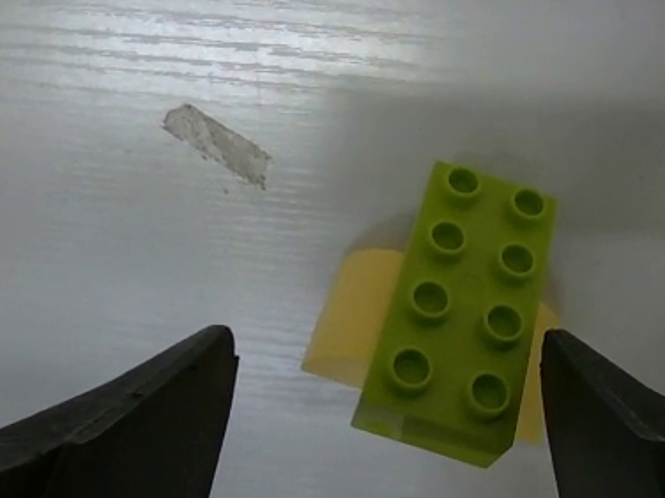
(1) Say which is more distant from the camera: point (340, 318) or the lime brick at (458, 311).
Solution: point (340, 318)
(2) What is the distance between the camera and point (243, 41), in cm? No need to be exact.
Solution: Depth: 18 cm.
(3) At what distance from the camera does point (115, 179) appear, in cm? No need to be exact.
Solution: Around 20 cm.
